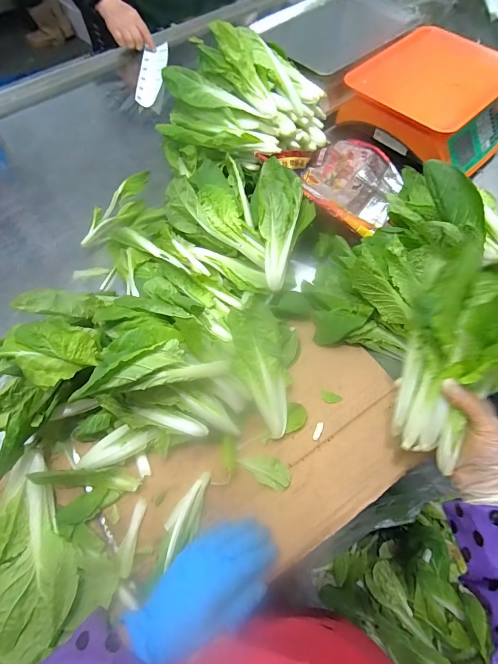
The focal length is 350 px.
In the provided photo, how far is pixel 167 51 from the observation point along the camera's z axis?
0.876 m

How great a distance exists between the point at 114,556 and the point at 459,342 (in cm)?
44.5

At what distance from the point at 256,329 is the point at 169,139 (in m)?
0.380

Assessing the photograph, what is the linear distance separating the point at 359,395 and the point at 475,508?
19.5 centimetres

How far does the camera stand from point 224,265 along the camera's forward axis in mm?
551

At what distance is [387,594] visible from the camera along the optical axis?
28.49 inches

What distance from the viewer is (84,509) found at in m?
0.429

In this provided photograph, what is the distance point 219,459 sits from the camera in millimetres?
462

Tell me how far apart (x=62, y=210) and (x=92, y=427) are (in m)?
0.438

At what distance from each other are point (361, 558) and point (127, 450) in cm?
61.3

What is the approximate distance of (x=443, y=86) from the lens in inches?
25.37

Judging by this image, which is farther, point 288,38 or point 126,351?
point 288,38

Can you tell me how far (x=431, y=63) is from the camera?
676 millimetres

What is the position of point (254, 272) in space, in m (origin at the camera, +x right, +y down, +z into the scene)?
(0.009, -0.097, 0.574)

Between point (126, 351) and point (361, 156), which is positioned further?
point (361, 156)

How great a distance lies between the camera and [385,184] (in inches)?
25.60

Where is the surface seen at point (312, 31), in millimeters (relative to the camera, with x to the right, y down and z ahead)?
(149, -703, 825)

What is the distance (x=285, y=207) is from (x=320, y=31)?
61.2 centimetres

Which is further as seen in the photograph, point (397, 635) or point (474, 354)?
point (397, 635)

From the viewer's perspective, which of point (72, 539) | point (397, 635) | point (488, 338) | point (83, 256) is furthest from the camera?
point (397, 635)

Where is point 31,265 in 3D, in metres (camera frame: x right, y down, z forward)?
(-0.379, -0.116, 0.613)

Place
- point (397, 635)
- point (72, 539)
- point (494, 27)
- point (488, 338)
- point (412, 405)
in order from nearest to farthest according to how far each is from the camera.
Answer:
point (488, 338), point (412, 405), point (72, 539), point (397, 635), point (494, 27)

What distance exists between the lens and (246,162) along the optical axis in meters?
0.631
